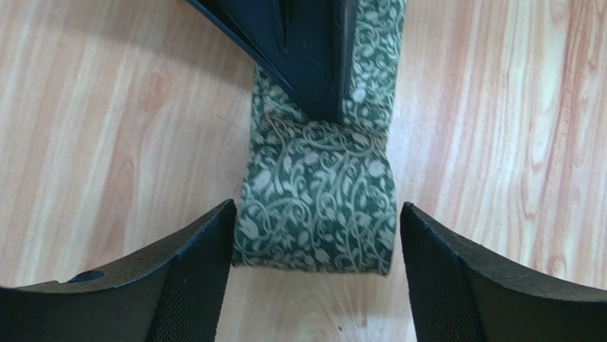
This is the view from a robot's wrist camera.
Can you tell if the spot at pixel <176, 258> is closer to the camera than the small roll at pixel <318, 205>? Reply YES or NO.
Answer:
YES
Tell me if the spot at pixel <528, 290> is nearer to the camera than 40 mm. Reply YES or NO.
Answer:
NO
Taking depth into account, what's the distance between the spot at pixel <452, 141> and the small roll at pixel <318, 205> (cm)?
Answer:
It's about 9.0 cm.
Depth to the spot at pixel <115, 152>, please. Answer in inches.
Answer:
6.6 in or so.
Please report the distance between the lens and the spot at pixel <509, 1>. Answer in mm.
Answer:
Roughly 177 mm.
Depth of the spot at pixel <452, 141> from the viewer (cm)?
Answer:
Roughly 17.2 cm from the viewpoint.
